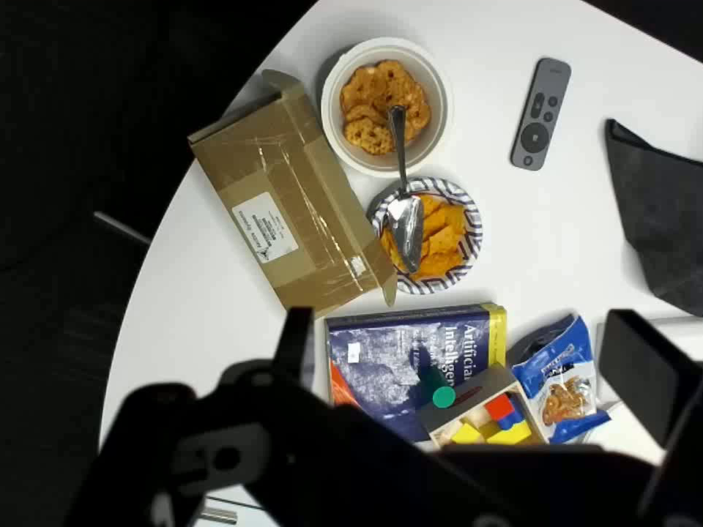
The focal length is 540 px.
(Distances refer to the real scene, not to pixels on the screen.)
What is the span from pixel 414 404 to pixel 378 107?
394mm

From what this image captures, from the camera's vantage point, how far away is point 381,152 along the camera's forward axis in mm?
655

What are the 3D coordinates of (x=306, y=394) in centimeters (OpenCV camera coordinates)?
(-0.9, 2.7, 10.9)

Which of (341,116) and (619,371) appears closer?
(619,371)

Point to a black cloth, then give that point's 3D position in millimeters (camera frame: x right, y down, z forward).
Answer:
[677,220], at (442, -58, 728)

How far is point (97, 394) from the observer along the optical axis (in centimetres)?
158.9

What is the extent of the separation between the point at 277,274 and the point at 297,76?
24.2 centimetres

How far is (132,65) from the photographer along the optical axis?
1.357 meters

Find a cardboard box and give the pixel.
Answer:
(292, 205)

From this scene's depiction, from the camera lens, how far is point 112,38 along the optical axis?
4.378 ft

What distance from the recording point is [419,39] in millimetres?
652

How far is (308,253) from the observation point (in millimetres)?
641

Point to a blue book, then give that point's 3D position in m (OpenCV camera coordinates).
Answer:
(395, 359), at (0.058, 0.127, 0.714)

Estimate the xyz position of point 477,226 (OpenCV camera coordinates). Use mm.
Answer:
(163, -48, 696)

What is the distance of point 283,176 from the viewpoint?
61.1 centimetres

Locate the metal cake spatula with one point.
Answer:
(406,227)

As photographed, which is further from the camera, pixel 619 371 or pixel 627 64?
pixel 627 64

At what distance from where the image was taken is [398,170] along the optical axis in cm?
64.6

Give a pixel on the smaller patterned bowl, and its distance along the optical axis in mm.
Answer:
(472,234), 702 mm

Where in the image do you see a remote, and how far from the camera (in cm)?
[541, 113], 68.9 cm

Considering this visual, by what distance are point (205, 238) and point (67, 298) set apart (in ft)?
3.335

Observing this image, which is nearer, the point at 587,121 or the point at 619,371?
the point at 619,371

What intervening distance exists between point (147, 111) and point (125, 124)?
6.5 cm
